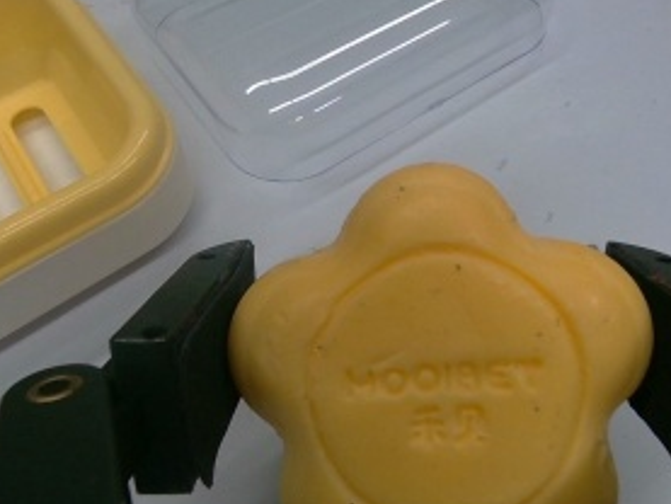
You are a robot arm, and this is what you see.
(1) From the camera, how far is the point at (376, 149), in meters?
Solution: 0.165
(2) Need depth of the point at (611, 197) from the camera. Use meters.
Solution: 0.153
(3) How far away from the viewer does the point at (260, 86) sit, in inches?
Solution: 7.1
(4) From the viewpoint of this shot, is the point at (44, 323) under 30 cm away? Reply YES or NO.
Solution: YES
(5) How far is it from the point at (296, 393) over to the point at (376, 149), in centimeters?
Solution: 11.4
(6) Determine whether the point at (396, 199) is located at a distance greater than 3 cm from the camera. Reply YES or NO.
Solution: YES
